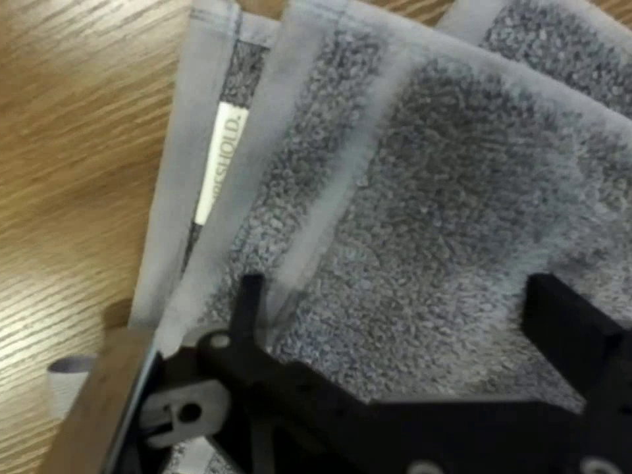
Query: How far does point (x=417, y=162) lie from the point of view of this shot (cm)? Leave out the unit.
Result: 16.7
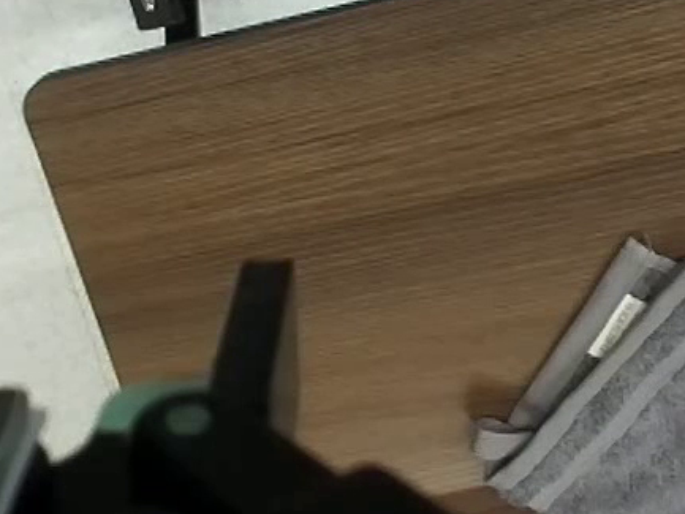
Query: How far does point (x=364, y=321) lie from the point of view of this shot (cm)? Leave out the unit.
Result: 63.9
